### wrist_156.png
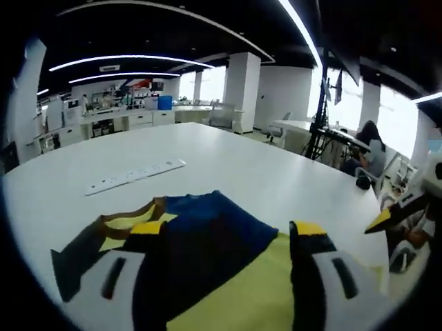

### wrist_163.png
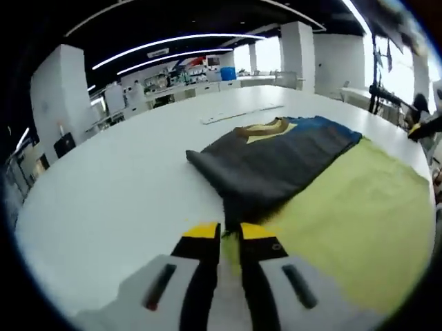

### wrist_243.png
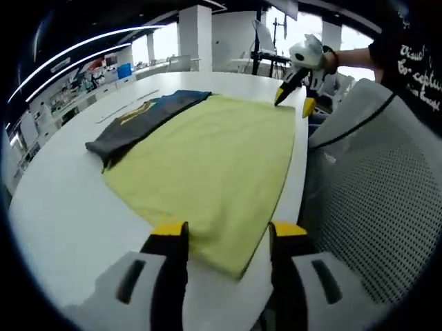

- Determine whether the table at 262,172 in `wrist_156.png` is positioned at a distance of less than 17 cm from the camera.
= No.
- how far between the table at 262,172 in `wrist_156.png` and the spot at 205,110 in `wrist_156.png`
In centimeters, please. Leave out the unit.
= 274.6
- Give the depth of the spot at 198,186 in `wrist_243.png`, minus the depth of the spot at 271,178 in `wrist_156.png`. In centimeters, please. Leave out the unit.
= -21.8
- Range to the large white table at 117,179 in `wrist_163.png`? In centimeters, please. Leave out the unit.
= 22.3
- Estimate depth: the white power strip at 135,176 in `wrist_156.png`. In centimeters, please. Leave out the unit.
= 31.8
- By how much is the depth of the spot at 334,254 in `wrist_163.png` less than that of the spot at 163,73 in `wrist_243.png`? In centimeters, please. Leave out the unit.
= 83.6
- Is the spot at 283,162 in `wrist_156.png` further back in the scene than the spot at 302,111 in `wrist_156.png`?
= No.
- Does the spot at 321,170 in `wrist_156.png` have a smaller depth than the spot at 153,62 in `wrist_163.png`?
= Yes.
